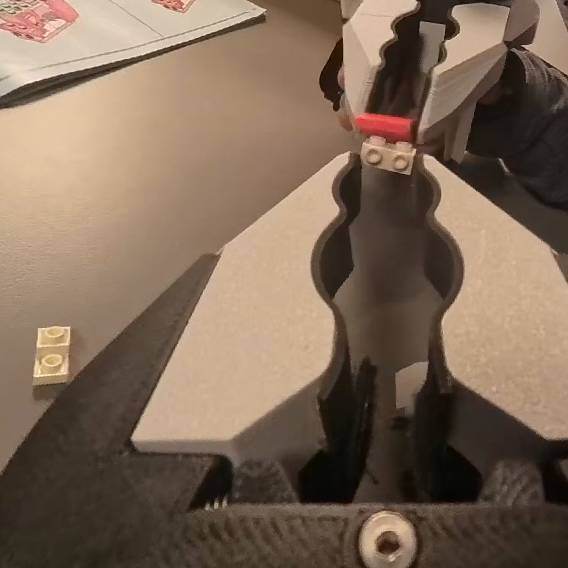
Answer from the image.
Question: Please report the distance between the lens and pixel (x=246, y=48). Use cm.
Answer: Roughly 30 centimetres

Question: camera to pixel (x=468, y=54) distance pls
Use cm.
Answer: Roughly 16 centimetres

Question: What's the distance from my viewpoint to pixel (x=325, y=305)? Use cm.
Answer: Roughly 9 centimetres

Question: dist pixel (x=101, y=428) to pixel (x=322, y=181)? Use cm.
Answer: Roughly 7 centimetres

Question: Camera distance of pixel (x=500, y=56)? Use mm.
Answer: Roughly 169 millimetres

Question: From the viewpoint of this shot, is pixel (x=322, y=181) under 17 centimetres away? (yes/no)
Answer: Yes

